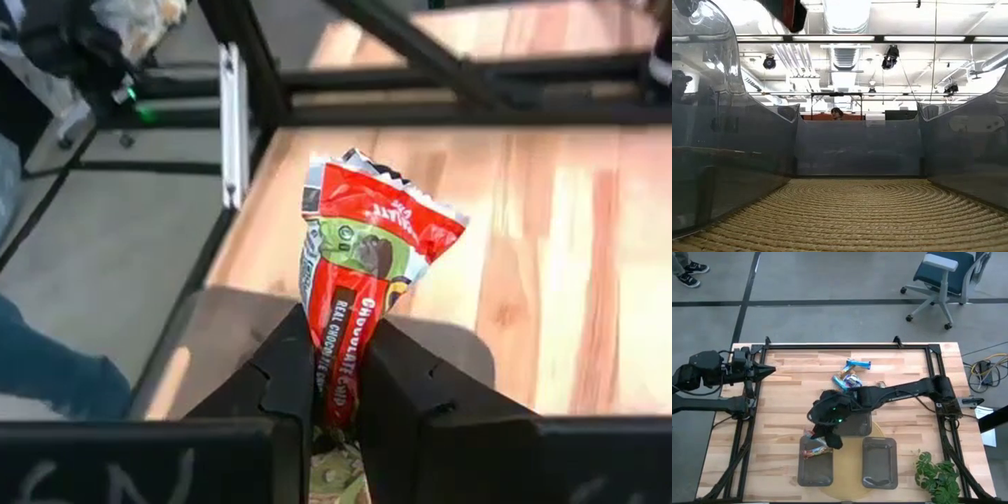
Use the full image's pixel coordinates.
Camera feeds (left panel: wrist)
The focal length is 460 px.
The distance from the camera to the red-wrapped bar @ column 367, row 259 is 8.4 cm.
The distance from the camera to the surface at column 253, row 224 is 43.4 cm.
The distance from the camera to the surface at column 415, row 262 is 8.8 cm.
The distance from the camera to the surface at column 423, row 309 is 34.6 cm.
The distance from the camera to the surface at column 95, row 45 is 50.0 cm.
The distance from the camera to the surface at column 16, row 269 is 175.2 cm.
